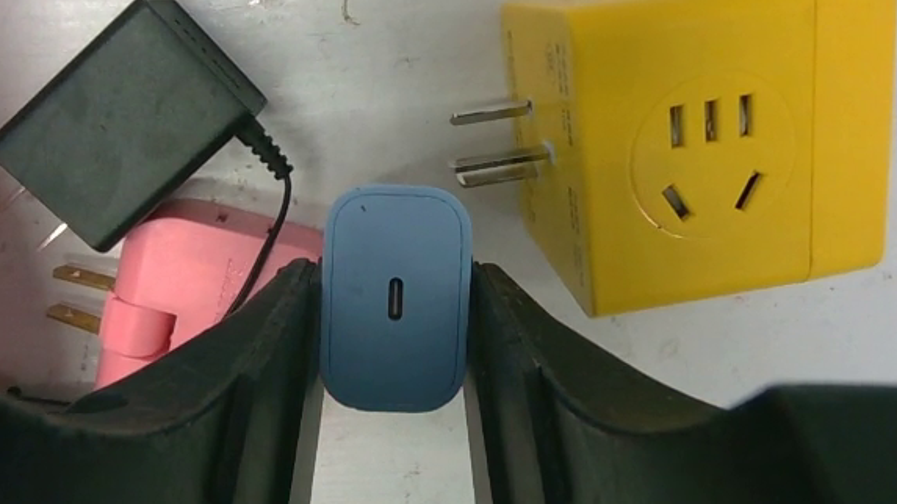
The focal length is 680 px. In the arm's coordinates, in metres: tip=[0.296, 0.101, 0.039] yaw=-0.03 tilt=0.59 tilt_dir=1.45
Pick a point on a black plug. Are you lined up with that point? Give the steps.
Black plug: pixel (144, 105)
Spot straight below the gripper: (391, 270)
Offset right in the picture ≈ -0.052 m
Offset up in the picture ≈ 0.035 m
Picture right, in the arm's axes = (cos(yaw), sin(yaw)) = (cos(-0.03), sin(-0.03)) = (1.000, -0.030)
Picture up, in the arm's axes = (-sin(yaw), cos(yaw)) = (0.030, 1.000)
Move = offset right * picture right + offset up * picture up = -0.052 * (1.000, -0.030) + 0.035 * (0.030, 1.000) = (-0.051, 0.037) m
New position = tip + move = (0.296, 0.101) + (-0.051, 0.037) = (0.245, 0.138) m
Distance to move = sqrt((-0.051)^2 + 0.037^2) = 0.063 m
Lined up (within 0.02 m)? 0.063 >= 0.02, so no
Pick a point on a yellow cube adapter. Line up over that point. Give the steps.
Yellow cube adapter: pixel (698, 163)
Spot straight below the gripper: (391, 270)
Offset right in the picture ≈ 0.054 m
Offset up in the picture ≈ 0.031 m
Picture right, in the arm's axes = (cos(yaw), sin(yaw)) = (cos(-0.03), sin(-0.03)) = (1.000, -0.030)
Picture up, in the arm's axes = (-sin(yaw), cos(yaw)) = (0.030, 1.000)
Move = offset right * picture right + offset up * picture up = 0.054 * (1.000, -0.030) + 0.031 * (0.030, 1.000) = (0.055, 0.029) m
New position = tip + move = (0.296, 0.101) + (0.055, 0.029) = (0.351, 0.130) m
Distance to move = sqrt(0.055^2 + 0.029^2) = 0.062 m
Lined up already (within 0.02 m)? 0.062 >= 0.02, so no
